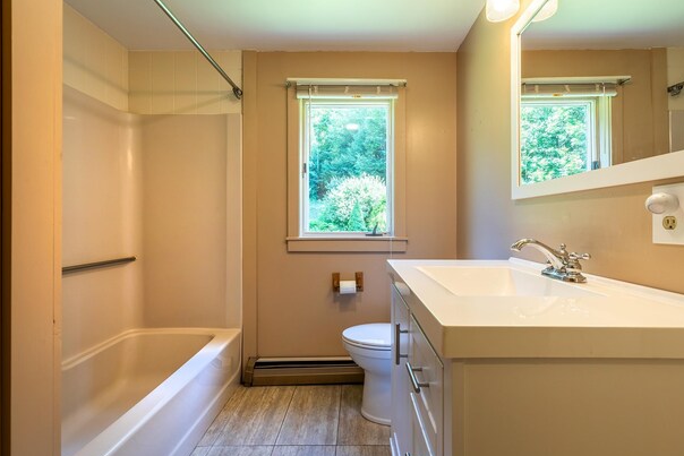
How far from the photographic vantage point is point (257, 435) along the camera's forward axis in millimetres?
1554

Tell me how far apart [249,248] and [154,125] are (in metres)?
1.03

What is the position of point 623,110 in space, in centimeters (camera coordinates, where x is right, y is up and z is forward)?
(74, 31, 86)

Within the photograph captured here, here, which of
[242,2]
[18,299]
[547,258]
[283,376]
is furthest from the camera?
[283,376]

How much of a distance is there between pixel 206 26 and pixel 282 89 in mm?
539

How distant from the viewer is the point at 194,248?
7.05 ft

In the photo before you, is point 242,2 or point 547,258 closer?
point 547,258

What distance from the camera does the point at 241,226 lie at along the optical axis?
82.6 inches

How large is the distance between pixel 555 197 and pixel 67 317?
229cm

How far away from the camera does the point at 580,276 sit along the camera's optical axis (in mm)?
929

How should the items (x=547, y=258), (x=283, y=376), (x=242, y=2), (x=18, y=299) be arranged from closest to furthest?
1. (x=18, y=299)
2. (x=547, y=258)
3. (x=242, y=2)
4. (x=283, y=376)

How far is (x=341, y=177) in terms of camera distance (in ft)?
7.13

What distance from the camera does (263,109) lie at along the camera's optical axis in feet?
6.86

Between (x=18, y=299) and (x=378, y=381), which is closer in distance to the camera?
(x=18, y=299)

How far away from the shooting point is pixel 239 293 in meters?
2.09

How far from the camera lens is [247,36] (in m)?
1.94

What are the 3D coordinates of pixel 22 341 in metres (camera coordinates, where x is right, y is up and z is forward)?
(-0.52, -0.18, 0.52)

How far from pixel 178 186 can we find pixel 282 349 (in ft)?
4.19

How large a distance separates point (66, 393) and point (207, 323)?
0.75 m

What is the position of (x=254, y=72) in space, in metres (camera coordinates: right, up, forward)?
(-0.57, 1.01, 2.08)

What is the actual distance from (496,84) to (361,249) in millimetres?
1166

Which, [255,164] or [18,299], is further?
[255,164]

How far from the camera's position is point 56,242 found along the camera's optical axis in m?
0.59
